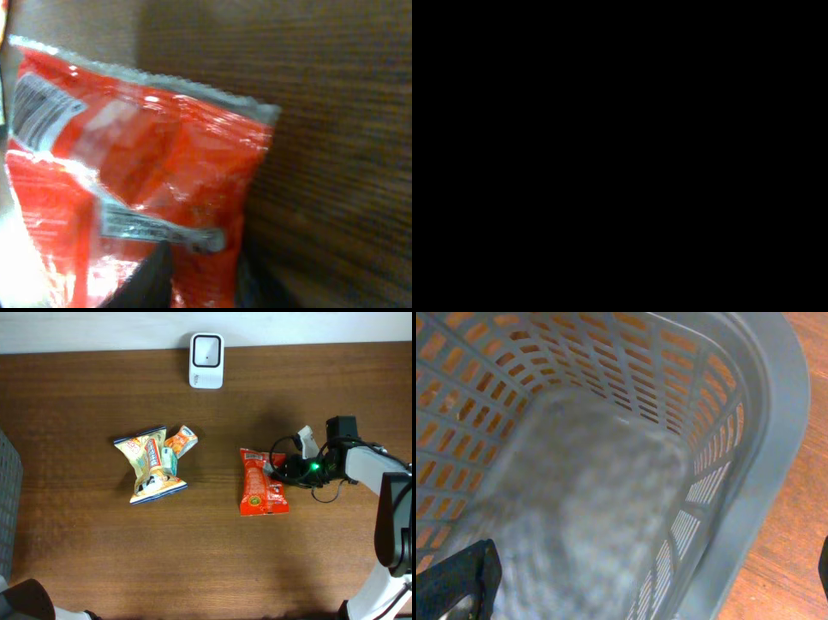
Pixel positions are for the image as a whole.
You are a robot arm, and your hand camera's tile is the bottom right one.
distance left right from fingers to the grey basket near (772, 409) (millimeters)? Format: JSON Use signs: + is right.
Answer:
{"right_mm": 49}
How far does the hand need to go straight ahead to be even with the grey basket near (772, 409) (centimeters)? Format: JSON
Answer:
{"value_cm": 6.4}
